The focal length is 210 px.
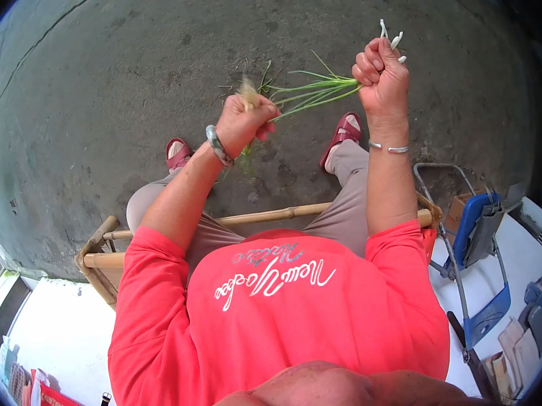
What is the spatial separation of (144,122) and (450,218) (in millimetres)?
1670

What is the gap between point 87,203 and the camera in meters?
0.728

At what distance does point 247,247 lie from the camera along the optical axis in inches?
10.92

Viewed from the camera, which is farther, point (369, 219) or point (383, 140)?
point (369, 219)

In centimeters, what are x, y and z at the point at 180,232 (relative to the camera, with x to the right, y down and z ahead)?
(-13.4, 4.3, 28.7)

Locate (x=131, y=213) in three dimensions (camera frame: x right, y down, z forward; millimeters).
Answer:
(-258, 19, 325)

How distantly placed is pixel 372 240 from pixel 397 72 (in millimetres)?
261

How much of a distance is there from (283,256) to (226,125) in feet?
0.624

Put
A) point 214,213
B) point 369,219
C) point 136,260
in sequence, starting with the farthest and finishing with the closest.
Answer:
point 214,213, point 369,219, point 136,260

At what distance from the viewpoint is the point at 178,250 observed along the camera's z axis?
289mm

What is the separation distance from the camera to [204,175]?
28.5 centimetres

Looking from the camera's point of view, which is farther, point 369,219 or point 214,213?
point 214,213

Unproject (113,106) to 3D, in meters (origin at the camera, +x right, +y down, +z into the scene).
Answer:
(-0.600, -0.377, 0.568)

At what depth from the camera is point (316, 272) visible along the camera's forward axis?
0.794ft

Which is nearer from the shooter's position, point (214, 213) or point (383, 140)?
point (383, 140)

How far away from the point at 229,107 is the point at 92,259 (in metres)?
0.696

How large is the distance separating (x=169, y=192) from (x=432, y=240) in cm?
78.1

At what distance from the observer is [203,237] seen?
390 millimetres

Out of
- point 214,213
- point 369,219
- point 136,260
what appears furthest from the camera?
point 214,213

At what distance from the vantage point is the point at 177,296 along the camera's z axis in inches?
9.19

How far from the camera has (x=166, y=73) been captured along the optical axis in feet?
1.830

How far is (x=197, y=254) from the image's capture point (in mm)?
374

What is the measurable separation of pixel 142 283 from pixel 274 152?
2.018 feet
